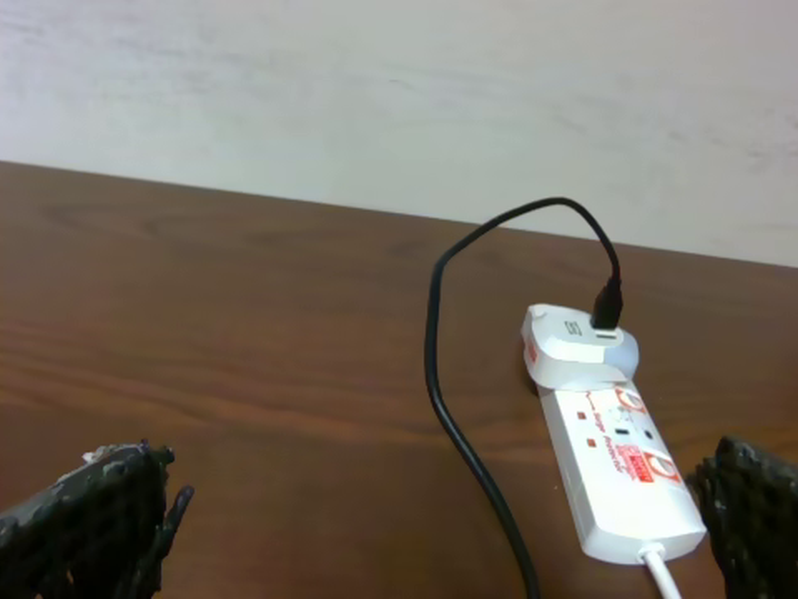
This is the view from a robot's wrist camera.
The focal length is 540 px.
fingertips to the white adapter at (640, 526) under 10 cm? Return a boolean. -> false
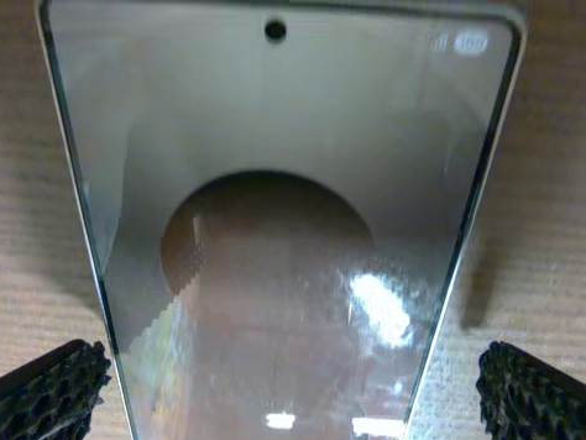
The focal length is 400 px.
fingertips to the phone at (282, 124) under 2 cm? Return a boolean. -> false
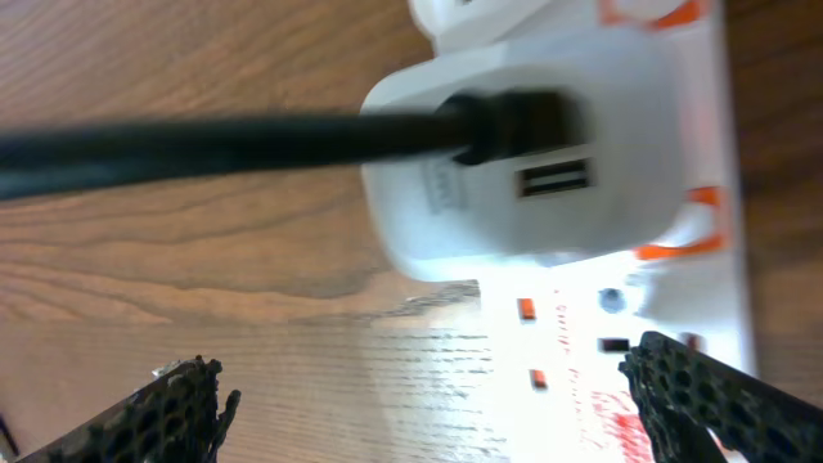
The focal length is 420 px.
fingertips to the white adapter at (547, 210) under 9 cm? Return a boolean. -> true
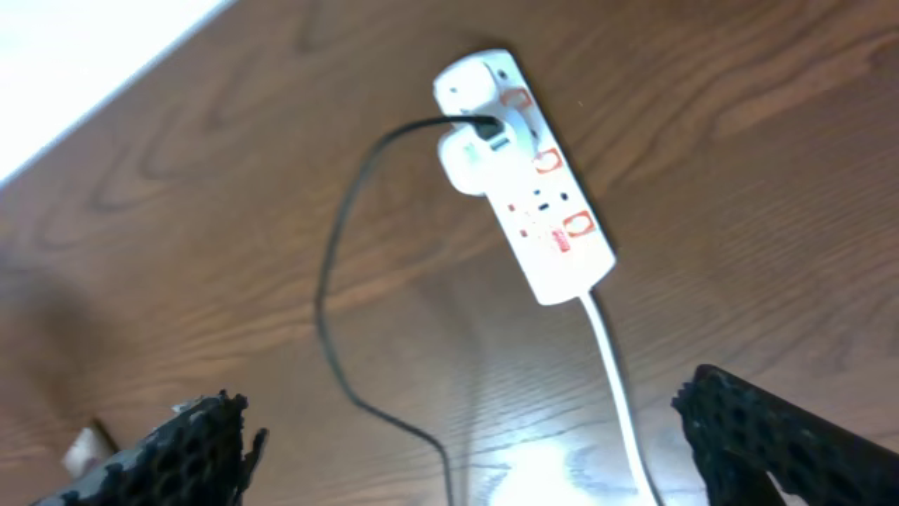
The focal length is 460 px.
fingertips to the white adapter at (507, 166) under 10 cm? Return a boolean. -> false
